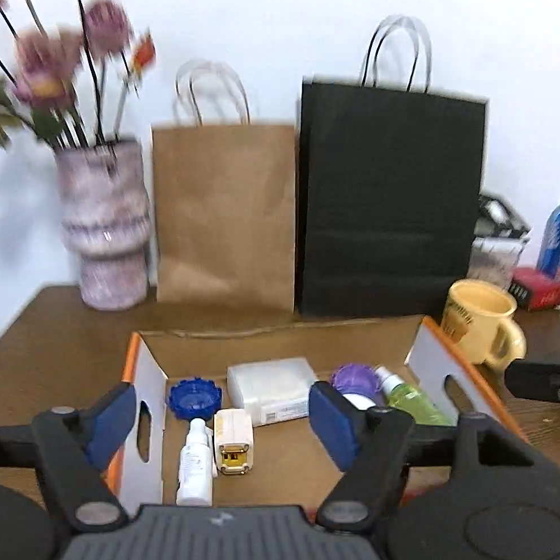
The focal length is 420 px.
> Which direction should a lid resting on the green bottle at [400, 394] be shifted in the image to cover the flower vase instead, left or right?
left
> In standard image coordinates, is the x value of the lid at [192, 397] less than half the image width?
yes
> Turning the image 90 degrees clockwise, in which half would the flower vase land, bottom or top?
top
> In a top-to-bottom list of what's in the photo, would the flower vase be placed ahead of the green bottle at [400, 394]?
yes
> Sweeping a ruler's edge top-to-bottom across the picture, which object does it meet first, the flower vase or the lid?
the flower vase
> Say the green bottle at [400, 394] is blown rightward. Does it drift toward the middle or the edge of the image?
the edge
